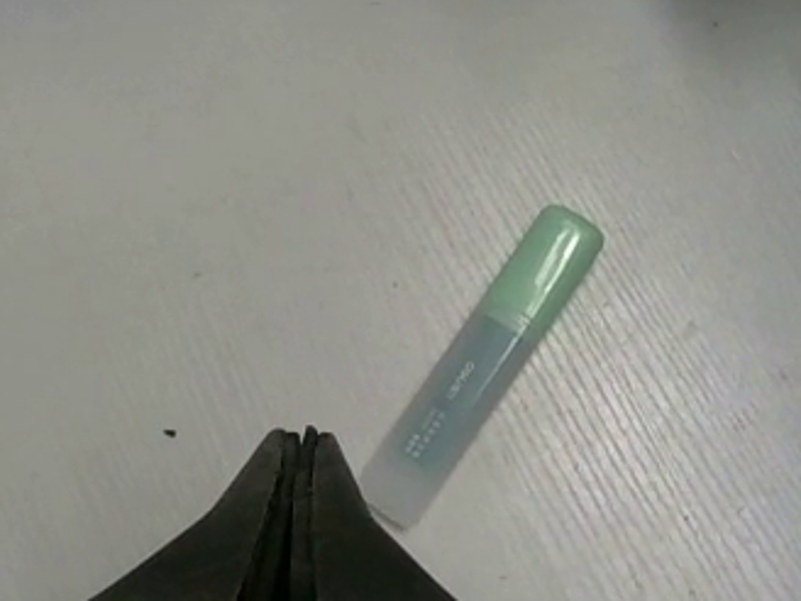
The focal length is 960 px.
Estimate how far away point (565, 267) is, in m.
0.315
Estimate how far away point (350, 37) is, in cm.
36.0
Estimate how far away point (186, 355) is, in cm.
34.1
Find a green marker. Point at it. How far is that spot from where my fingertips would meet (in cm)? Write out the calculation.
Where the fingertips would meet: at (302, 455), depth ≈ 14.9 cm
Green marker: at (470, 382), depth ≈ 31.2 cm
Forward = object depth - fingertip depth = 31.2 - 14.9 = 16.3 cm
Right of the fingertips ≈ 4.8 cm
Down from the fingertips ≈ -0.6 cm
Total distance = sqrt(forward^2 + right^2 + down^2) = sqrt(16.3^2 + 4.8^2 + (-0.6)^2) = 17.0 cm
